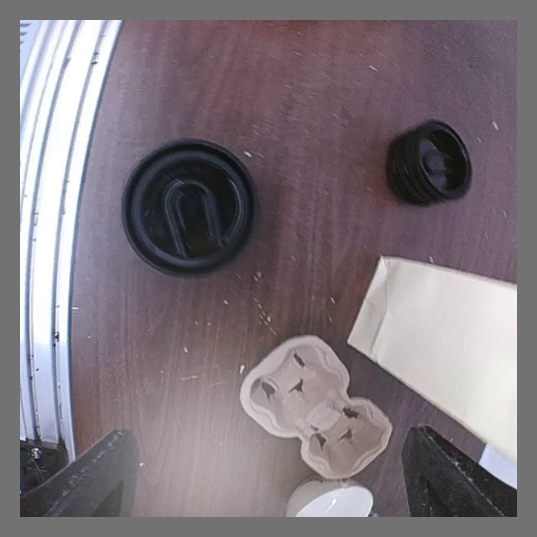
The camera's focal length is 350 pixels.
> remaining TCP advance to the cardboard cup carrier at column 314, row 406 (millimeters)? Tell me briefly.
About 203mm, forward only.
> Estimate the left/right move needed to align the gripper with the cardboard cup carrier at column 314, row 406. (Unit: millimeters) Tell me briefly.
Probably 51mm to the right.
